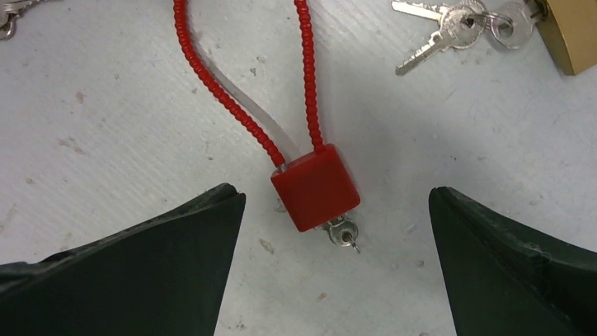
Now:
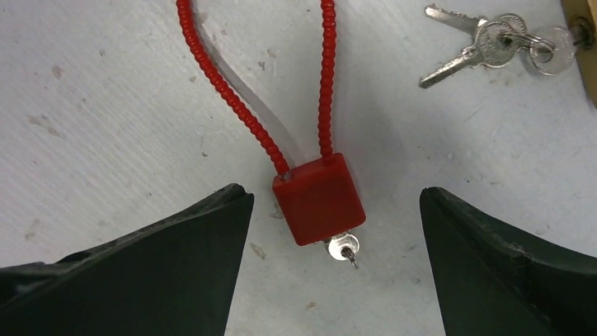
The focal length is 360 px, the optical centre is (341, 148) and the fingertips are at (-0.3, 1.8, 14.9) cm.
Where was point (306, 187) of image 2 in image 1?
[300, 176]
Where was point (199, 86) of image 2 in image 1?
[201, 96]
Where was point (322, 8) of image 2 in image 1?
[298, 13]
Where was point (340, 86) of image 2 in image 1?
[323, 81]
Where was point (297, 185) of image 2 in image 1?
[292, 174]
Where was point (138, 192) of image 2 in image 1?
[155, 199]
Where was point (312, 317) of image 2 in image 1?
[324, 308]
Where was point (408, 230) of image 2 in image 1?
[405, 213]
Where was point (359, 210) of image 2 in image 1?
[353, 193]
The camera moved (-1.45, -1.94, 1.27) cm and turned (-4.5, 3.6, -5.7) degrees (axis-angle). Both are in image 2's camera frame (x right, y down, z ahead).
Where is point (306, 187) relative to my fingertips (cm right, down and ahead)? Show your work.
Same point in image 1: (300, 176)
Lens distortion: small
Without the rotation = (300, 176) rotated by (4.5, -3.6, 5.7) degrees = (276, 142)
Shift in y = 142 - 187 = -45 px
Pixels from centre = 142 - 148 = -6 px
Depth = (focal length * move down - pixels from centre * move ahead) / shift = (360 * (-1.94) - (-6) * 1.27) / (-45) = (-698.4 - (-7.62)) / (-45) = -690.78 / (-45) = 15.4 cm
Right of the camera = (x - centre x) * depth / focal length = (306 - 341) * 15.4 / 360 = -1.5 cm
Down from the camera = (y - centre y) * depth / focal length = (187 - 148) * 15.4 / 360 = 1.7 cm
Offset = (right, down, depth) - fingertips = (-1.5, 1.7, 15.4) - (-0.3, 1.8, 14.9) = (-1.2, -0.1, 0.5) cm
Between the fingers? yes
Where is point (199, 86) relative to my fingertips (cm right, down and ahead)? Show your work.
Same point in image 1: (201, 96)
Lens distortion: small
Without the rotation = (201, 96) rotated by (4.5, -3.6, 5.7) degrees = (179, 49)
Shift in y = 49 - 86 = -37 px
Pixels from centre = 49 - 148 = -99 px
Depth = (focal length * move down - pixels from centre * move ahead) / shift = (360 * (-1.94) - (-99) * 1.27) / (-37) = (-698.4 - (-125.73)) / (-37) = -572.67 / (-37) = 15.5 cm
Right of the camera = (x - centre x) * depth / focal length = (199 - 341) * 15.5 / 360 = -6.1 cm
Down from the camera = (y - centre y) * depth / focal length = (86 - 148) * 15.5 / 360 = -2.7 cm
Offset = (right, down, depth) - fingertips = (-6.1, -2.7, 15.5) - (-0.3, 1.8, 14.9) = (-5.8, -4.5, 0.6) cm
Between the fingers? no
